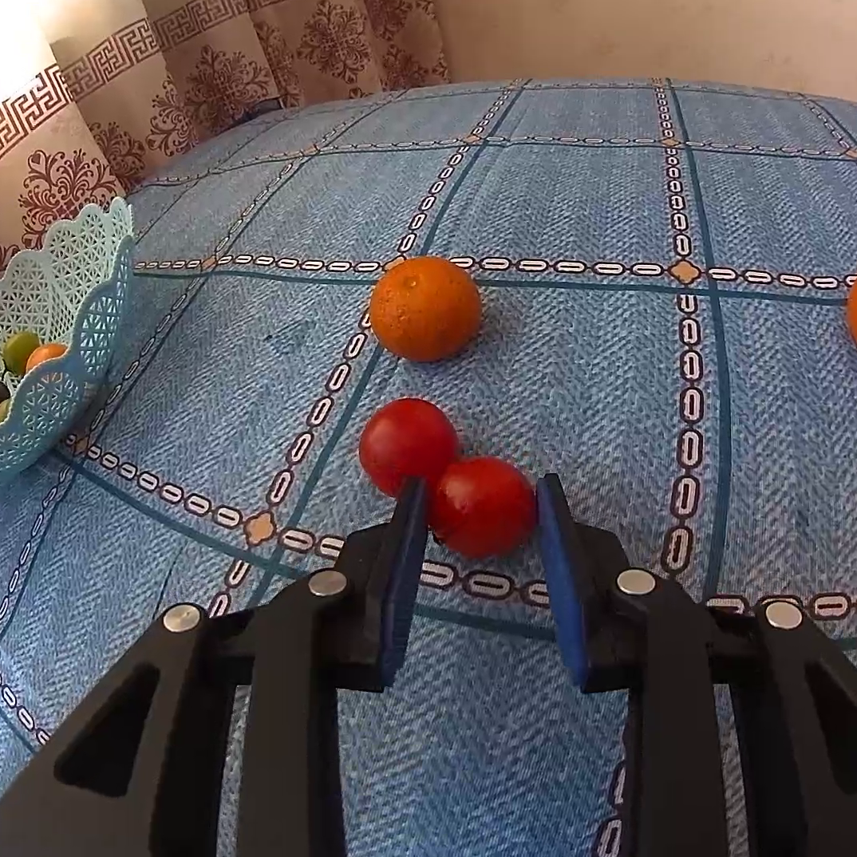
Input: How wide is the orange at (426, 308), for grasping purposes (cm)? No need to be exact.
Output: About 4cm.
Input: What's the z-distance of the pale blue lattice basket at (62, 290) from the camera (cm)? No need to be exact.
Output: About 25cm.
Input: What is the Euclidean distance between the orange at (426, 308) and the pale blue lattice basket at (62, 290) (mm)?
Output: About 294mm.
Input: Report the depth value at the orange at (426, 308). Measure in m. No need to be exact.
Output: About 0.16m.
